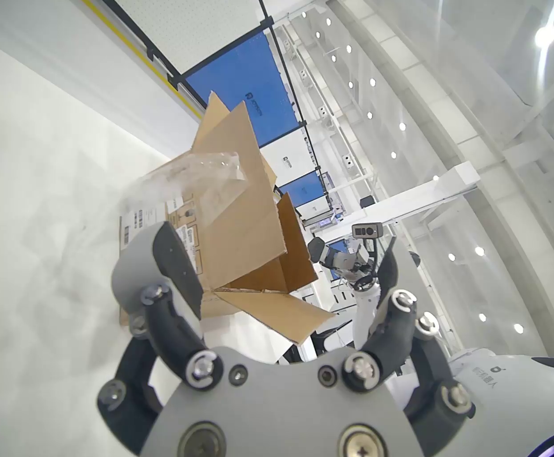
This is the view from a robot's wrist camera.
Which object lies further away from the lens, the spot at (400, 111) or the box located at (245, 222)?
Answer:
spot at (400, 111)
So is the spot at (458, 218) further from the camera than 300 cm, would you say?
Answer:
Yes
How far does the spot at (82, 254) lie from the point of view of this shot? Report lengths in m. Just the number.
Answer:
0.291
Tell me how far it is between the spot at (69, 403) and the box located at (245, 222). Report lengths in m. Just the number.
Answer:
0.281
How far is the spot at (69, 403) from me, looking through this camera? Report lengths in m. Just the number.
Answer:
0.216
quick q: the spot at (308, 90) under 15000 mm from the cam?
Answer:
Yes
